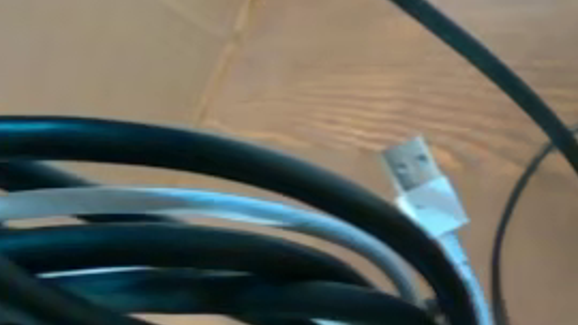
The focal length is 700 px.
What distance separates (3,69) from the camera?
34.11 inches

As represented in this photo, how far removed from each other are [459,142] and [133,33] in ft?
1.737

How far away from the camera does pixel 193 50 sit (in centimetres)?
97.3

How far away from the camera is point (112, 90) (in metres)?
0.927

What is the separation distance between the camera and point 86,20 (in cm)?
90.5

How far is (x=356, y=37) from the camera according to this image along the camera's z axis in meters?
0.732

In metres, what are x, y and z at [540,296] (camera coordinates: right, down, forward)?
(0.159, 0.084, 0.414)

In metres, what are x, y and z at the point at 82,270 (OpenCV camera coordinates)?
(-0.031, 0.017, 0.111)

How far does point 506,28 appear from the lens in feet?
1.796

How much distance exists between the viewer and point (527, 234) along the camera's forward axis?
44.5 centimetres

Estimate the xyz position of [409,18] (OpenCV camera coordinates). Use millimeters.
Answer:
(117, -137, 668)

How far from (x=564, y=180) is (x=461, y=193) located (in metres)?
0.092

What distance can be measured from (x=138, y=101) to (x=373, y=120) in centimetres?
39.9

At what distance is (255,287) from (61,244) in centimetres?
2.9

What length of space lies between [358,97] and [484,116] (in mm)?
178

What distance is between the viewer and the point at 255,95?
874 mm

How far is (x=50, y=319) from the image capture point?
0.332 ft
